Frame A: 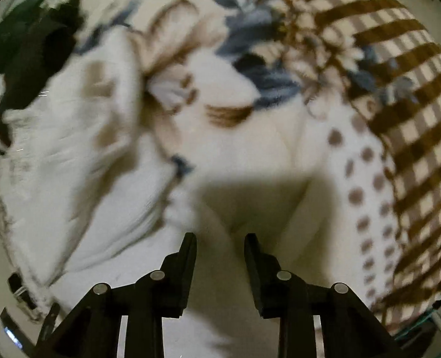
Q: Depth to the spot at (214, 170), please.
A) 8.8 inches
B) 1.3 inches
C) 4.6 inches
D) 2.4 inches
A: C)
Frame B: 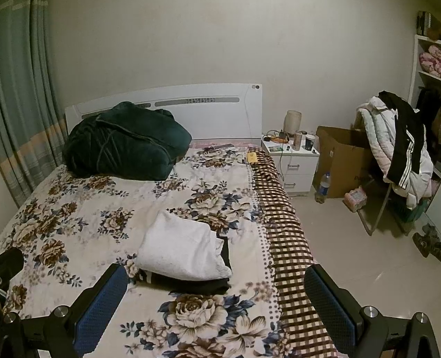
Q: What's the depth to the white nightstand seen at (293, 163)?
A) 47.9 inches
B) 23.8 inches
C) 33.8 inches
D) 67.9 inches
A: D)
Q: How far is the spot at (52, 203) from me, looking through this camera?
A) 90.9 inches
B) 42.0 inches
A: B)
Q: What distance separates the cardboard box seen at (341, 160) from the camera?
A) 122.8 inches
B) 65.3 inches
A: B)
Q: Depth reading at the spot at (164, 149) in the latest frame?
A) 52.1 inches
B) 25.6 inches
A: A)
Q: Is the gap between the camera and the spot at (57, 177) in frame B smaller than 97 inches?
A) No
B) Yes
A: B)
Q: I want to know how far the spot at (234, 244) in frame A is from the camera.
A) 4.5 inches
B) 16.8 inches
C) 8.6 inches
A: A)
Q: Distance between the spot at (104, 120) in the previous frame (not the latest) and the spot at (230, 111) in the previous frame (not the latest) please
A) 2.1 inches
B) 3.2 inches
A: B)
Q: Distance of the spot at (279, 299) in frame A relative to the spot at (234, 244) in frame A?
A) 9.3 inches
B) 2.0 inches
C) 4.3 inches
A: B)
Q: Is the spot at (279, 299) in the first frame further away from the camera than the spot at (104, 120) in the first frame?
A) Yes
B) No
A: B)
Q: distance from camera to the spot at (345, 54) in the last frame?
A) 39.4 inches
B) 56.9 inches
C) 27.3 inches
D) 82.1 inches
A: B)
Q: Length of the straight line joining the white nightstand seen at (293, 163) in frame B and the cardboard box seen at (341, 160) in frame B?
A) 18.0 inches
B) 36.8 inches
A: A)
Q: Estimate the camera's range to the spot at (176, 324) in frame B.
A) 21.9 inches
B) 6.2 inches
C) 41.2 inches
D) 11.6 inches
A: A)
